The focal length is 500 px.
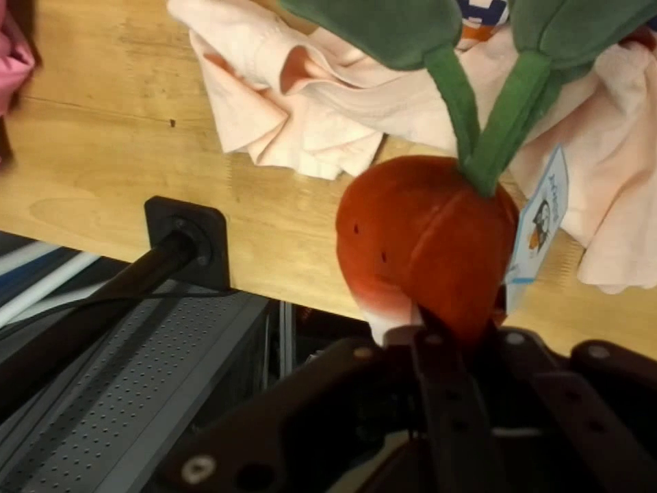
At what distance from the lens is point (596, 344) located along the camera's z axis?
4.80 inches

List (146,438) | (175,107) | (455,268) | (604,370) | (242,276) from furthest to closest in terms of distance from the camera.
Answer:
(146,438) > (242,276) > (175,107) > (455,268) > (604,370)

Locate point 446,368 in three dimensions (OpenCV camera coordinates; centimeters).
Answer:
(2.6, 2.7, 11.0)

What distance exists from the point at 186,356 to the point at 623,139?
1.11m

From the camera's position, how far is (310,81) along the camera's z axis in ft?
0.98

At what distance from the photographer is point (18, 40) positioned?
40.8 centimetres

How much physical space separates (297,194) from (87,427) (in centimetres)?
88.9

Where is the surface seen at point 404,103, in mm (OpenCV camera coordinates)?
(46, -86, 301)

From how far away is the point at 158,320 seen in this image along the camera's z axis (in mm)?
1291

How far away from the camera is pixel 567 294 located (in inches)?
14.29

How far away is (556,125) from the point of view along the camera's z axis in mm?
276

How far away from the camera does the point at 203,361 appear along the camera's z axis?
1.21m

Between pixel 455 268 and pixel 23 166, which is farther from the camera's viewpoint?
pixel 23 166

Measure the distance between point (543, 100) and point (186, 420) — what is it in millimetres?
1103

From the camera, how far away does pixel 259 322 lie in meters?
1.39

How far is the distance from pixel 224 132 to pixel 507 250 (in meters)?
0.27

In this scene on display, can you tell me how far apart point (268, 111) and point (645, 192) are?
0.792ft

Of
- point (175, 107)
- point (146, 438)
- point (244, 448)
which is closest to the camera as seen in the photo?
point (244, 448)

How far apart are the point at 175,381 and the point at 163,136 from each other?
0.86 metres

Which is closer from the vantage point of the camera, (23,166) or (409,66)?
(409,66)

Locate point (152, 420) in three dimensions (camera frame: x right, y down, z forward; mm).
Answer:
(-365, 364, 1066)

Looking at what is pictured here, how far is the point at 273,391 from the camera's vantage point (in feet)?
0.34

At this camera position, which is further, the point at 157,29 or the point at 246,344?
the point at 246,344
